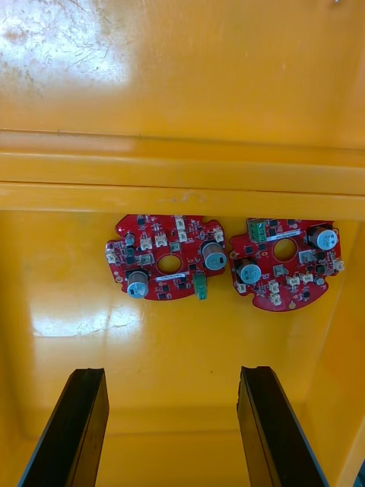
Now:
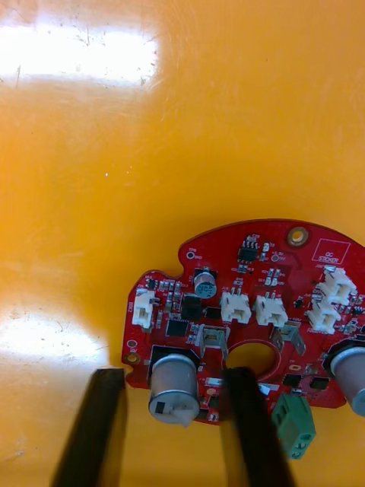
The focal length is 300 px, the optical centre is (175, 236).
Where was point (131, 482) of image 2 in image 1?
[130, 410]
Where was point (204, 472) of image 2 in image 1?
[160, 404]
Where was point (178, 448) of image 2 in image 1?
[147, 395]
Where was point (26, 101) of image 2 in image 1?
[71, 287]
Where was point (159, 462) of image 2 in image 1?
[140, 402]
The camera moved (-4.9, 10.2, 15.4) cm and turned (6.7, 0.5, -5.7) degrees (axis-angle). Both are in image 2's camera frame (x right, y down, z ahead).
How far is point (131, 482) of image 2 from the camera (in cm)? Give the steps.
Match in image 1: (130, 410)
Lens distortion: too large to triangulate
Estimated depth ≈ 13.1 cm
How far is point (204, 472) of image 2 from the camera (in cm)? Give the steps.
Match in image 1: (160, 404)
Lens distortion: too large to triangulate
Estimated depth ≈ 13.1 cm
